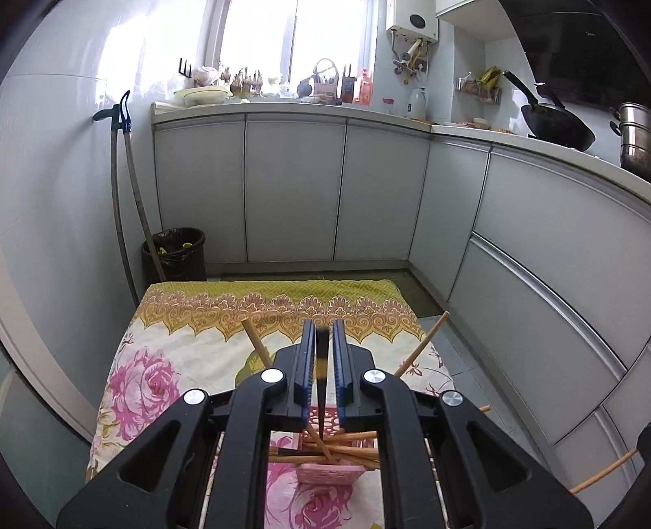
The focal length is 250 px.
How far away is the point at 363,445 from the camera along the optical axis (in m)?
0.197

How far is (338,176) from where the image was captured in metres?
1.001

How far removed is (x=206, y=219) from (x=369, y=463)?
41.04 inches

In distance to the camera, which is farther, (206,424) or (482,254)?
(482,254)

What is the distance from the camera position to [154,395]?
0.283m

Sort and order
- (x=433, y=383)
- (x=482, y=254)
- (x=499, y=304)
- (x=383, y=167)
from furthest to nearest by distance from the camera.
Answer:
(x=383, y=167) > (x=482, y=254) > (x=499, y=304) > (x=433, y=383)

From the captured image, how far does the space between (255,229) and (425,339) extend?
3.152ft

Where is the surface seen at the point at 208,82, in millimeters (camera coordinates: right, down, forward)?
(-694, -1091, 1075)

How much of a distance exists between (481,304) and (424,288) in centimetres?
44.2

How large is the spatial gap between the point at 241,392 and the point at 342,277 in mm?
1145

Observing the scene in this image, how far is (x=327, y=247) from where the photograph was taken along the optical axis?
3.812 feet

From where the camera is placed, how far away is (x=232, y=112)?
78.0cm

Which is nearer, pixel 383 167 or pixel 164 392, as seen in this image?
pixel 164 392

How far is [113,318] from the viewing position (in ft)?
1.809

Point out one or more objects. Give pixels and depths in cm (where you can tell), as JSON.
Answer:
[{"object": "black bin", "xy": [175, 254], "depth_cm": 71.3}, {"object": "floral cloth", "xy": [170, 349], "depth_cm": 36.5}, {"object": "pink lattice holder", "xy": [329, 474], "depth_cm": 18.4}, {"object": "dark chopstick", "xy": [321, 374]}]

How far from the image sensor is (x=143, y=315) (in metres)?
0.417

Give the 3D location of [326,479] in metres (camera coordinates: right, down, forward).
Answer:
(0.001, 0.235, 0.203)

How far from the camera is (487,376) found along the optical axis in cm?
70.8
